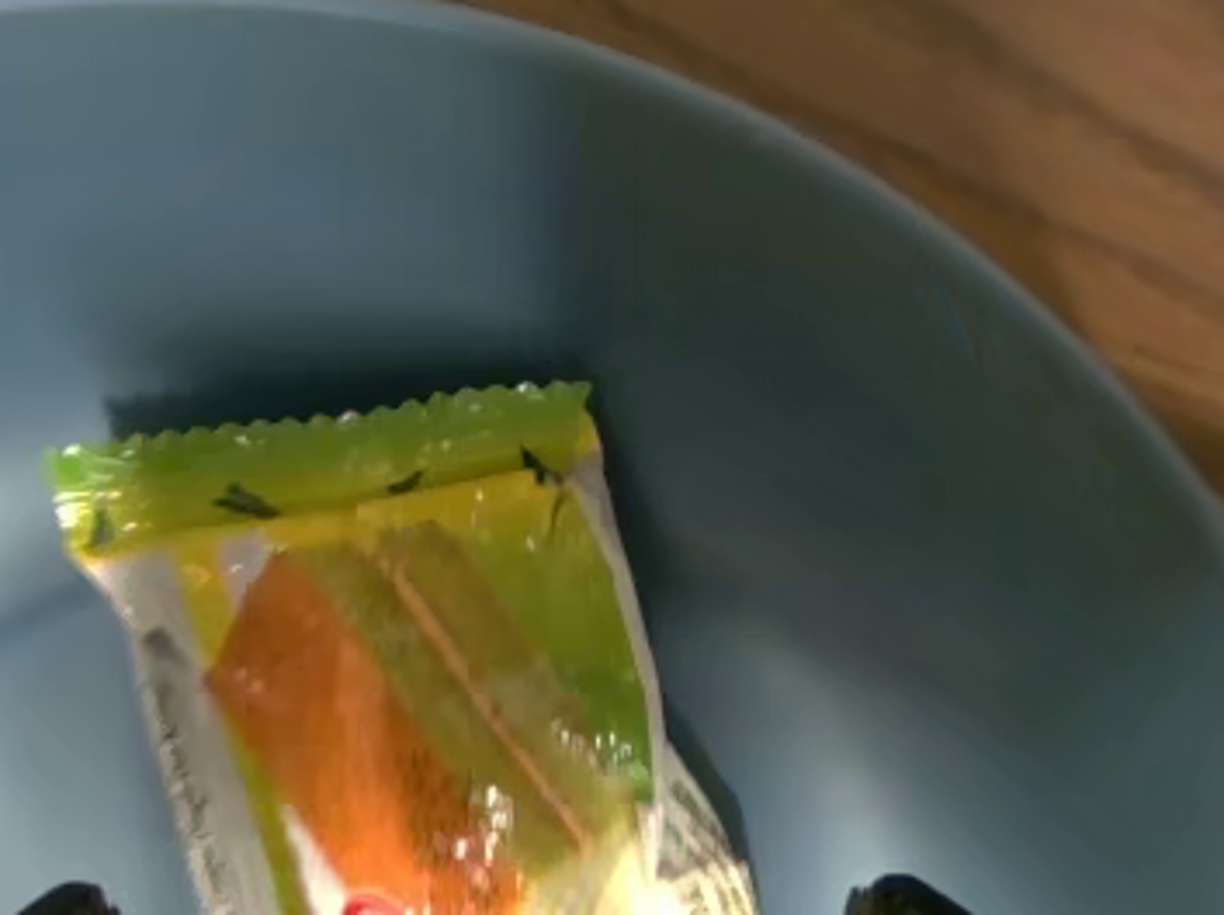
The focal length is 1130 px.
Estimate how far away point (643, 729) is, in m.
0.117
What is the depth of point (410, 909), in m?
0.114
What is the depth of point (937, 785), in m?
0.126
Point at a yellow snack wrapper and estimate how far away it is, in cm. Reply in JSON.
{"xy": [473, 882], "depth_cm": 11.4}
